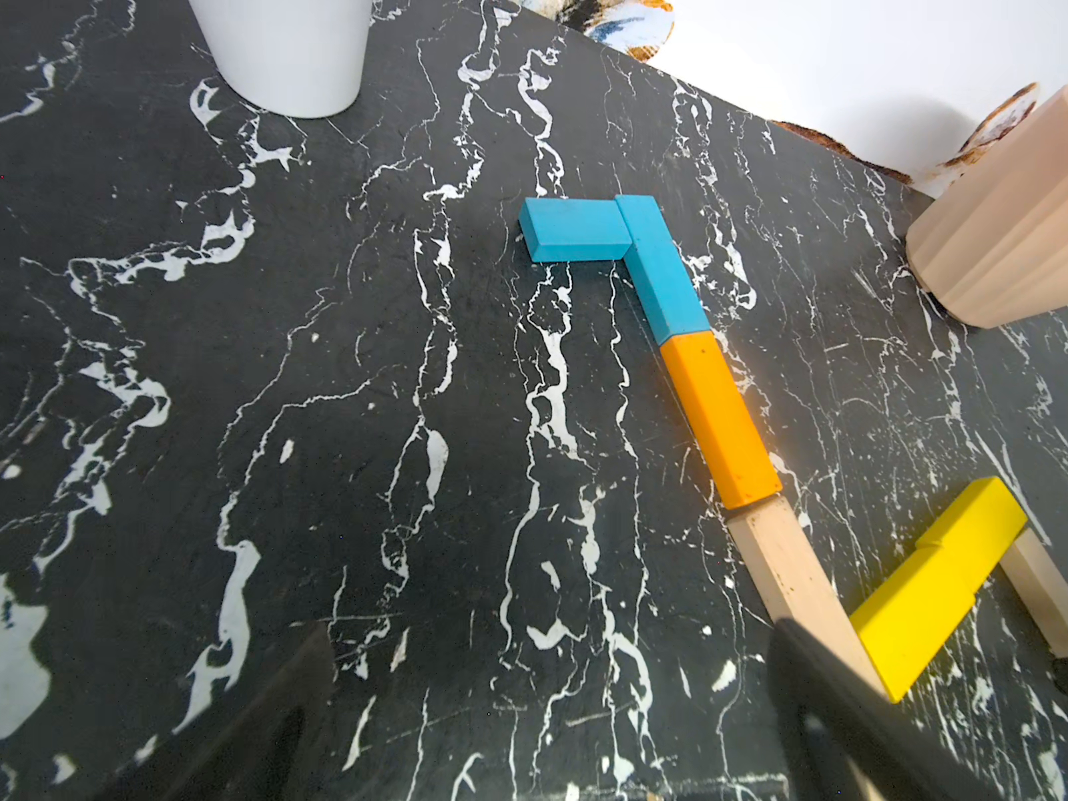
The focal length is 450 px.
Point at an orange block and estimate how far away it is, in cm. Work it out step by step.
Location: (731, 446)
Opposite edges: (692, 429), (745, 405)
Apparent size = √((745 - 692)² + (429 - 405)²) = 58 px
Real size ≈ 3.0 cm
Depth = focal length · real size / apparent size = 450 · 3.0 / 58 = 23.3 cm
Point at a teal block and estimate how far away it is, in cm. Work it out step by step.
Location: (571, 229)
Opposite edges: (522, 230), (627, 230)
Apparent size = 627 - 522 = 105 px
Real size ≈ 6.0 cm
Depth = focal length · real size / apparent size = 450 · 6.0 / 105 = 25.7 cm
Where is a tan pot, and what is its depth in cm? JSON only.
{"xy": [1042, 229], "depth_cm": 30.1}
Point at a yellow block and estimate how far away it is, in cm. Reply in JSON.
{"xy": [905, 621], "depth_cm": 21.3}
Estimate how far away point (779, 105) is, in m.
0.419
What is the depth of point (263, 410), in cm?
16.9
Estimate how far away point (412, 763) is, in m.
0.144
